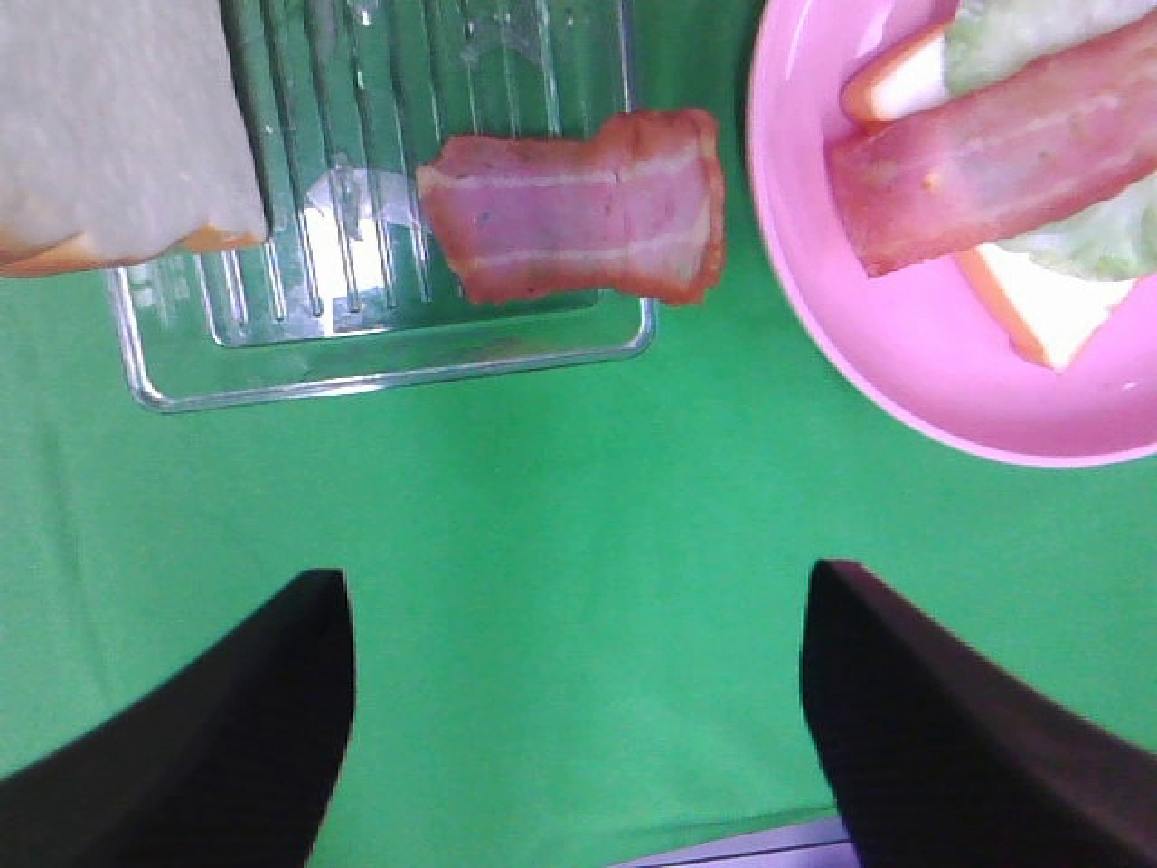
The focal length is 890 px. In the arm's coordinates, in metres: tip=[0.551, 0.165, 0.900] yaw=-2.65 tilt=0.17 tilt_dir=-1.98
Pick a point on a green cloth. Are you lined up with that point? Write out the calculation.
Green cloth: at (575, 550)
Spot straight below the gripper: (494, 362)
Offset right in the picture ≈ 0.026 m
Offset up in the picture ≈ -0.064 m
Picture right, in the arm's axes = (cos(yaw), sin(yaw)) = (cos(-2.65), sin(-2.65)) = (-0.882, -0.472)
Picture up, in the arm's axes = (-sin(yaw), cos(yaw)) = (0.472, -0.882)
Move = offset right × picture right + offset up × picture up = 0.026 × (-0.882, -0.472) + (-0.064) × (0.472, -0.882) = (-0.053, 0.044) m
New position = tip + move = (0.551, 0.165) + (-0.053, 0.044) = (0.498, 0.209) m
Distance to move = √((-0.053)² + 0.044²) = 0.069 m
Lined up (within 0.02 m)? 0.069 ≥ 0.02, so no
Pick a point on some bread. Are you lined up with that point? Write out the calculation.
Bread: at (127, 158)
Spot straight below the gripper: (494, 362)
Offset right in the picture ≈ -0.079 m
Offset up in the picture ≈ 0.059 m
Picture right, in the arm's axes = (cos(yaw), sin(yaw)) = (cos(-2.65), sin(-2.65)) = (-0.882, -0.472)
Picture up, in the arm's axes = (-sin(yaw), cos(yaw)) = (0.472, -0.882)
Move = offset right × picture right + offset up × picture up = -0.079 × (-0.882, -0.472) + 0.059 × (0.472, -0.882) = (0.098, -0.015) m
New position = tip + move = (0.551, 0.165) + (0.098, -0.015) = (0.649, 0.150) m
Distance to move = √(0.098² + (-0.015)²) = 0.099 m
Lined up (within 0.02 m)? 0.099 ≥ 0.02, so no
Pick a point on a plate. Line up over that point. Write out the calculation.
Plate: at (910, 335)
Spot straight below the gripper: (494, 362)
Offset right in the picture ≈ 0.130 m
Offset up in the picture ≈ 0.010 m
Picture right, in the arm's axes = (cos(yaw), sin(yaw)) = (cos(-2.65), sin(-2.65)) = (-0.882, -0.472)
Picture up, in the arm's axes = (-sin(yaw), cos(yaw)) = (0.472, -0.882)
Move = offset right × picture right + offset up × picture up = 0.130 × (-0.882, -0.472) + 0.010 × (0.472, -0.882) = (-0.110, -0.070) m
New position = tip + move = (0.551, 0.165) + (-0.110, -0.070) = (0.441, 0.095) m
Distance to move = √((-0.110)² + (-0.070)²) = 0.130 m
Lined up already (within 0.02 m)? 0.130 ≥ 0.02, so no
